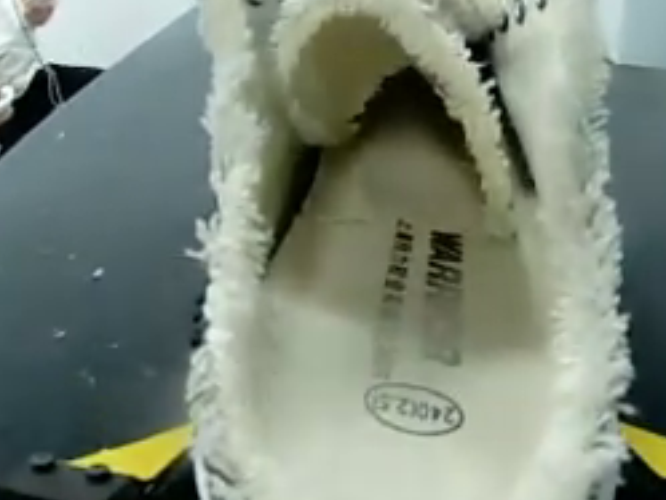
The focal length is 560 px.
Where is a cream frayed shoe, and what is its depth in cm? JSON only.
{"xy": [407, 324], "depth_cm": 11.5}
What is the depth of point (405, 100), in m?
0.180
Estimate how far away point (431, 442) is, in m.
0.088
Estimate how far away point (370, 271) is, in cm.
12.8
